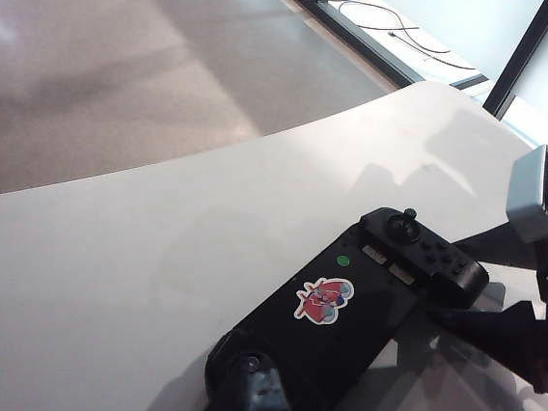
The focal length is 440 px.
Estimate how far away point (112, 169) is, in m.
1.310
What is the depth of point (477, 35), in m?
1.546
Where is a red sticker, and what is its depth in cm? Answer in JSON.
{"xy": [323, 296], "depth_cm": 31.1}
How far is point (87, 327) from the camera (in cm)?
29.8
